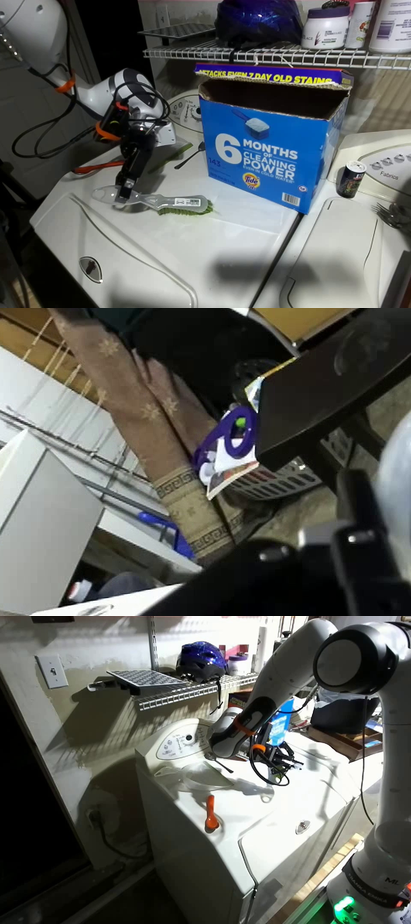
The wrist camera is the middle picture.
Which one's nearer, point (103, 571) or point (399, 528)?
The closer one is point (399, 528).
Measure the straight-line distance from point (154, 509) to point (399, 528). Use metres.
Roughly 3.23 m in a straight line.
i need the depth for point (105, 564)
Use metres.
Close to 2.70 m.
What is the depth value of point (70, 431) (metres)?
Looks like 3.49 m.
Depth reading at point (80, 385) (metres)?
Roughly 3.63 m.
